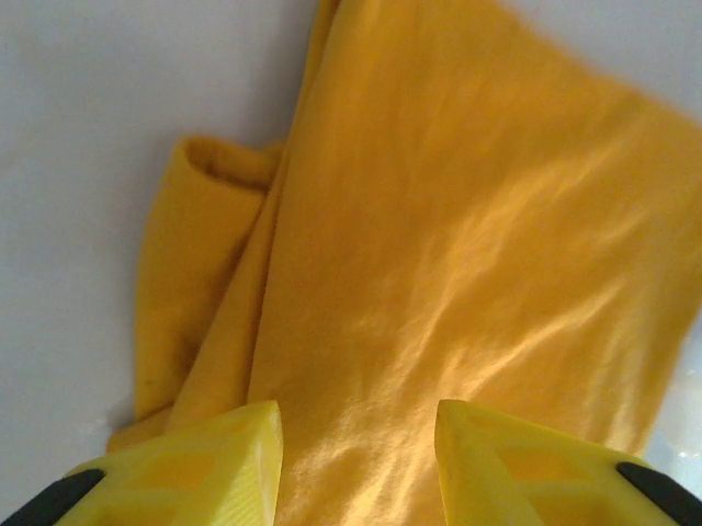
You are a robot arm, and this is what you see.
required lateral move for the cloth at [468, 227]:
Right
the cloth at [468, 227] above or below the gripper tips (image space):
Above
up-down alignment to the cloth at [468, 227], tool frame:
Up: 2.5 cm
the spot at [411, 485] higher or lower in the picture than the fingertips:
Lower
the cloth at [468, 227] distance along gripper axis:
5.4 cm
